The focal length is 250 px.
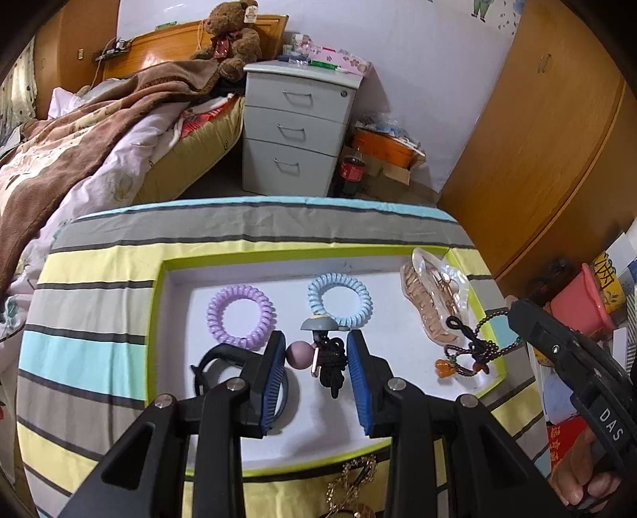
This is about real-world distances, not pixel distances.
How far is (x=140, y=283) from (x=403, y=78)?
1.31 meters

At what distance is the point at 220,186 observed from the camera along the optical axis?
1008 mm

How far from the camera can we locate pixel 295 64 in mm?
684

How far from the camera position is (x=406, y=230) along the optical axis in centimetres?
29.0

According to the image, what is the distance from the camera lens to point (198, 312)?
0.18 metres

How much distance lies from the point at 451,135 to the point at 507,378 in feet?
4.23

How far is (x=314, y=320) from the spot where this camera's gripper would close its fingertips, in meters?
0.01

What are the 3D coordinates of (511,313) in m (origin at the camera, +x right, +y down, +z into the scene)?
(0.112, 0.022, 0.105)

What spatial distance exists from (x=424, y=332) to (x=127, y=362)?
0.26m

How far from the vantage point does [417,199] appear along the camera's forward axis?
1292 mm

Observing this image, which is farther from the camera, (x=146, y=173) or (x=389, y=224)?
(x=146, y=173)

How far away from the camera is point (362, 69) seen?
75.3 centimetres

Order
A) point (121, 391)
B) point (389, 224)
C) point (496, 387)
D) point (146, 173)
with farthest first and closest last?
point (146, 173) → point (389, 224) → point (496, 387) → point (121, 391)

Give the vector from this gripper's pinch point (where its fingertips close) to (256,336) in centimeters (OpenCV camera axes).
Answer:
(-4.2, 1.0, 3.8)

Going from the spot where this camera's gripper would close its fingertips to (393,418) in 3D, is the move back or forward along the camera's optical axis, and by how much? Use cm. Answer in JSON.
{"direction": "back", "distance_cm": 6.3}

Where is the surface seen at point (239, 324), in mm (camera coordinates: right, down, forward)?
(-58, 38, 179)

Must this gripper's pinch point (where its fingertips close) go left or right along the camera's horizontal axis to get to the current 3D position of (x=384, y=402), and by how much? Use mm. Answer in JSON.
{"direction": "right", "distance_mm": 24}

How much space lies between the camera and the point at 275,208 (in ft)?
0.86

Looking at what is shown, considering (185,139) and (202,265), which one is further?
(185,139)

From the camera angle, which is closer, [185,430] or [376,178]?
[185,430]

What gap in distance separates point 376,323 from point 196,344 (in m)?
0.15

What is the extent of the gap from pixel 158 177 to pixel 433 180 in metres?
1.36

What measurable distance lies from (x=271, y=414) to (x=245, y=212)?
218mm

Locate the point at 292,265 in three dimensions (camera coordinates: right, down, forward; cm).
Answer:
(-1.9, -0.7, 20.4)

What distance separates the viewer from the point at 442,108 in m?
0.91

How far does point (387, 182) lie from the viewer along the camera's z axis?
1.07 metres

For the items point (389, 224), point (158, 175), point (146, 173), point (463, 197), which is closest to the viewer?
point (389, 224)
